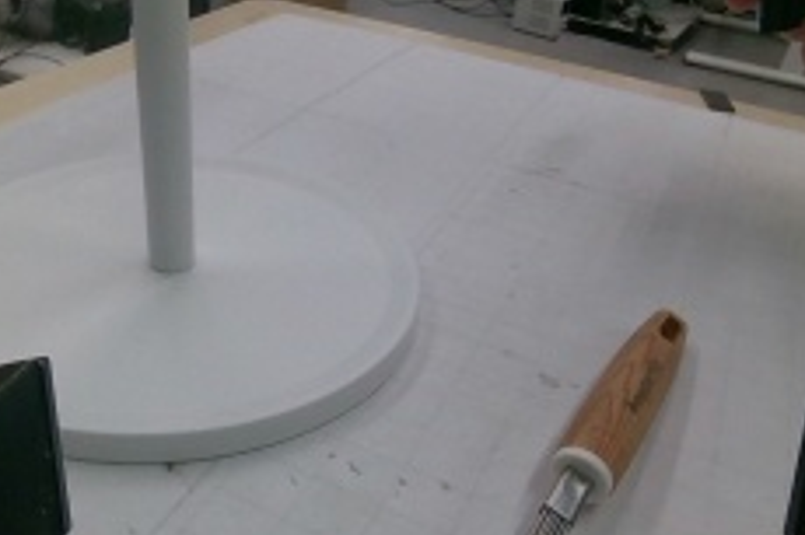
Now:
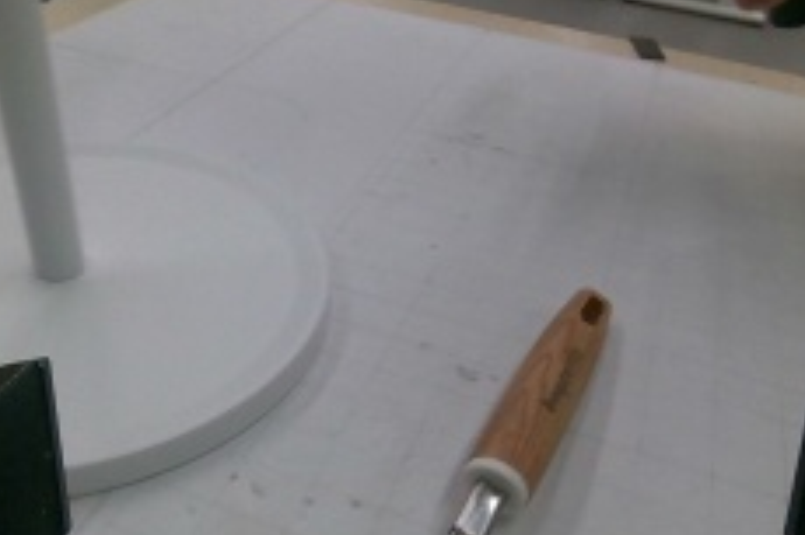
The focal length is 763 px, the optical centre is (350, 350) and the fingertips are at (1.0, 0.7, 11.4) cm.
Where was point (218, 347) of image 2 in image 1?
[317, 340]
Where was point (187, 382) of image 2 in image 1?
[289, 368]
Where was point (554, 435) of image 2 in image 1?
[636, 435]
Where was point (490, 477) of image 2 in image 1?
[577, 465]
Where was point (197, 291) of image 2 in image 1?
[297, 291]
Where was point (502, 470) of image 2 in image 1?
[589, 459]
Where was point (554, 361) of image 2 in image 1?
[636, 370]
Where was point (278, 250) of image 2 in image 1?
[370, 259]
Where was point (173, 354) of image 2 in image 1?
[275, 343]
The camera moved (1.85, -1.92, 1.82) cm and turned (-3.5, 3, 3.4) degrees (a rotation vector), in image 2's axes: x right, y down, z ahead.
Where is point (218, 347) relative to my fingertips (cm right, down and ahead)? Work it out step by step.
In image 1: (317, 340)
Lens distortion: small
Without the rotation = (317, 340) rotated by (3.5, -3, -3.4) degrees = (275, 296)
Disparity in x = 275 - 218 = 57 px
Pixels from centre = 275 - 350 = -75 px
Depth = (focal length * move right - pixels from centre * move ahead) / disparity = (763 * 1.85 - (-75) * 1.82) / 57 = (1411.55 - (-136.5)) / 57 = 1548.05 / 57 = 27.2 cm
Right of the camera = (x - centre x) * depth / focal length = (218 - 350) * 27.2 / 763 = -4.7 cm
Down from the camera = (y - centre y) * depth / focal length = (347 - 350) * 27.2 / 763 = -0.1 cm
From the fingertips = (right, down, depth) - fingertips = (-4.7, -0.1, 27.2) - (1.0, 0.7, 11.4) = (-5.7, -0.8, 15.8) cm
Is that point where the fingertips would close? no
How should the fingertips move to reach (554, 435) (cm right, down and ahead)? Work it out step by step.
In image 1: (636, 435)
Lens distortion: small
Without the rotation = (636, 435) rotated by (3.5, -3, -3.4) degrees = (593, 371)
Disparity in y = 371 - 435 = -64 px
Pixels from centre = 371 - 350 = 21 px
Depth = (focal length * move down - pixels from centre * move ahead) / disparity = (763 * (-1.92) - 21 * 1.82) / (-64) = (-1464.96 - 38.22) / (-64) = -1503.18 / (-64) = 23.5 cm
Right of the camera = (x - centre x) * depth / focal length = (554 - 350) * 23.5 / 763 = 6.3 cm
Down from the camera = (y - centre y) * depth / focal length = (435 - 350) * 23.5 / 763 = 2.6 cm
From the fingertips = (right, down, depth) - fingertips = (6.3, 2.6, 23.5) - (1.0, 0.7, 11.4) = (5.3, 1.9, 12.1) cm
Is that point where the fingertips would close? no
